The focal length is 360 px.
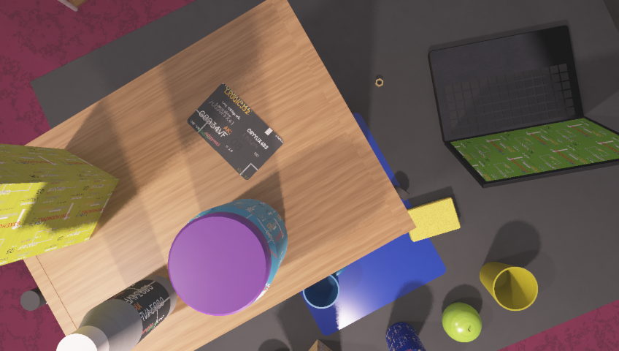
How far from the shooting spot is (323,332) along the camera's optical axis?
0.819 meters

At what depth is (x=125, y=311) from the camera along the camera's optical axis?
285 millimetres

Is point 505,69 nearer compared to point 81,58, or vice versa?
point 505,69

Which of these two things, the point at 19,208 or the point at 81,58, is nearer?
the point at 19,208

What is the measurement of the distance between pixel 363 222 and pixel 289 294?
0.103 m

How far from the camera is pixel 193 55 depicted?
360 mm

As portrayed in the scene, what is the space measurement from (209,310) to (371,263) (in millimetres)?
603

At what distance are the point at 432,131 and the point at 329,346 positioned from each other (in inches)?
21.23

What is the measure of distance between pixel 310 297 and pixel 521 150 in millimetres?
515

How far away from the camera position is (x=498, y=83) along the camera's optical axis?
78.3cm

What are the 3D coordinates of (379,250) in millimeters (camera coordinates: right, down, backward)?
(157, 169, -811)

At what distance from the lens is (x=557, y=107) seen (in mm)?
777

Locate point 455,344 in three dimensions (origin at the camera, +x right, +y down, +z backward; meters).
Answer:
(0.328, 0.379, -0.806)

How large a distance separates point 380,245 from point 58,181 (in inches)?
11.16

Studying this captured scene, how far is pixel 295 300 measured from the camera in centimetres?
82.1

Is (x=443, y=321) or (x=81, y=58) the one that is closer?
(x=443, y=321)

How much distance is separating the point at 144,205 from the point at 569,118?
2.797 feet

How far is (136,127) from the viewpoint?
36.4 cm

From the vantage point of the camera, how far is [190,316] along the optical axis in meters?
0.364

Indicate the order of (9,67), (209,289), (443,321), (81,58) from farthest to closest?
(9,67) > (81,58) > (443,321) > (209,289)

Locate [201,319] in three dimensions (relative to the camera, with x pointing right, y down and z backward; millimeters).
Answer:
(-109, 145, -363)

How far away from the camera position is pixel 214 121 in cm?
35.9

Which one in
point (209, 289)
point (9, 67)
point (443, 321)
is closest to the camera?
point (209, 289)
